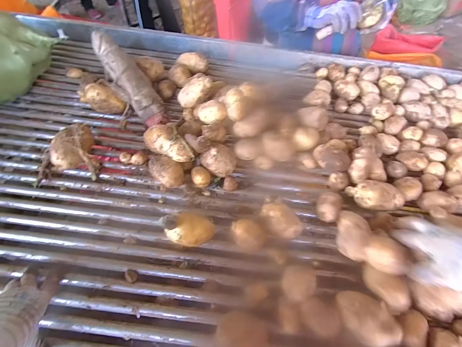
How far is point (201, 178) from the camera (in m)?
0.514
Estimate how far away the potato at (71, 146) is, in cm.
53.7
